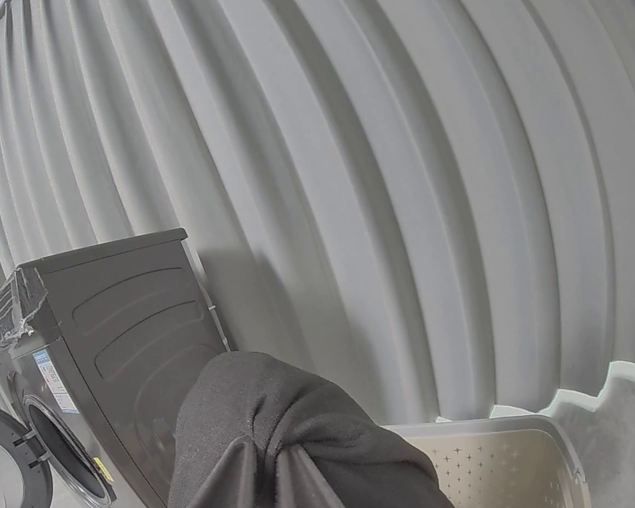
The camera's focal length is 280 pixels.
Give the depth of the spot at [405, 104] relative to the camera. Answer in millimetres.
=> approximately 619mm
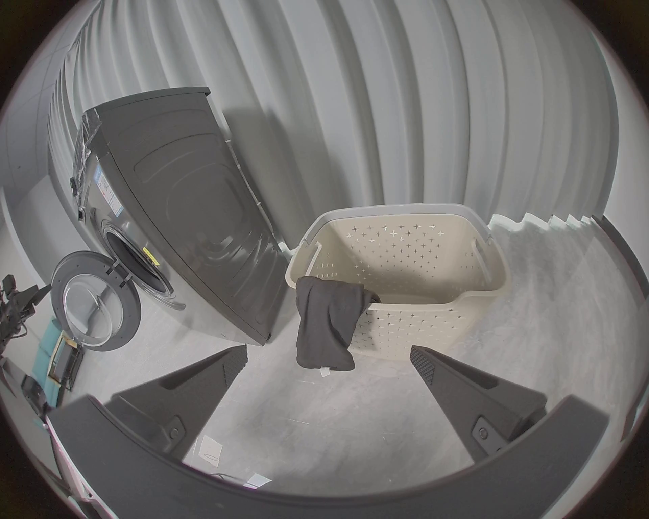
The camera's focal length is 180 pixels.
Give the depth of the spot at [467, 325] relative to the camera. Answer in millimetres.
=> approximately 244mm
